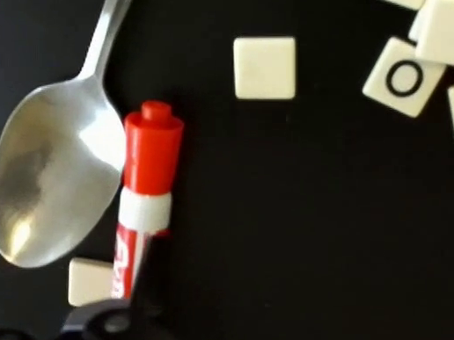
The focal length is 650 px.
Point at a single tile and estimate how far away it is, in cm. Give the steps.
Location: (265, 67)
Edge pixels: (234, 68), (295, 68)
Apparent size = 295 − 234 = 61 px
True size ≈ 1.9 cm
Depth = focal length × true size ÷ apparent size = 650 × 1.9 ÷ 61 = 20.2 cm
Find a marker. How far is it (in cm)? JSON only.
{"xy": [148, 164], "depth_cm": 20.1}
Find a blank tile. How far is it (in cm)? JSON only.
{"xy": [89, 281], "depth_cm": 23.5}
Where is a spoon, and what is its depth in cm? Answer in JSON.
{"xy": [49, 173], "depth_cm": 21.3}
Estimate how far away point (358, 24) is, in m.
0.192
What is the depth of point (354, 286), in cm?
22.3
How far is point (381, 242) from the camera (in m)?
0.216
